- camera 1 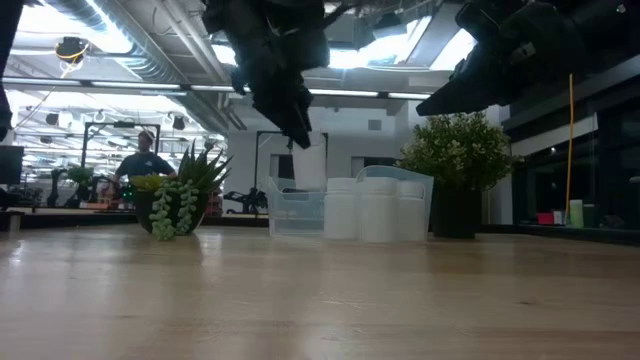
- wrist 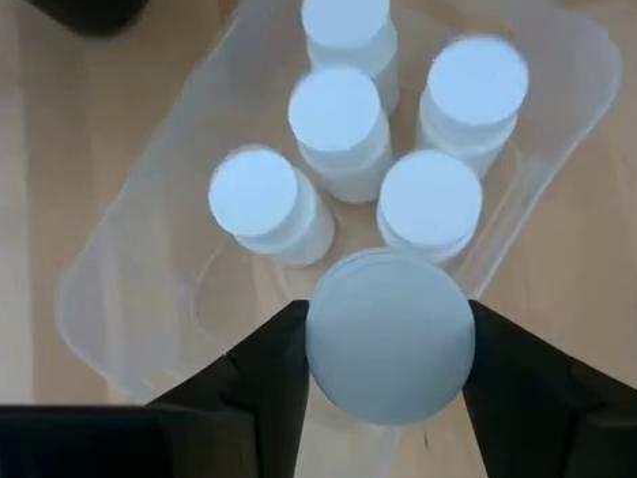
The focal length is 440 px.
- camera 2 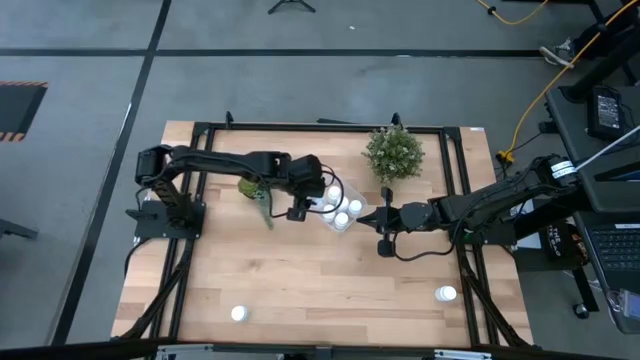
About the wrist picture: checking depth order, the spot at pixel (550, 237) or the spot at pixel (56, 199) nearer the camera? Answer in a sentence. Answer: Out of the spot at pixel (550, 237) and the spot at pixel (56, 199), closest to the camera is the spot at pixel (550, 237).
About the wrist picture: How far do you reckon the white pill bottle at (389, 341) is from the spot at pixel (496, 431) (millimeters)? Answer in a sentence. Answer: The actual distance between the white pill bottle at (389, 341) and the spot at pixel (496, 431) is close to 25 mm.
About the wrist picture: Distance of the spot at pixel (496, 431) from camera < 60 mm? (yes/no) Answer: No.
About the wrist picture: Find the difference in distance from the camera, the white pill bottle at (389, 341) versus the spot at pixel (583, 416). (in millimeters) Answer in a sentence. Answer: How much farther the white pill bottle at (389, 341) is than the spot at pixel (583, 416) from the camera: 34 mm.
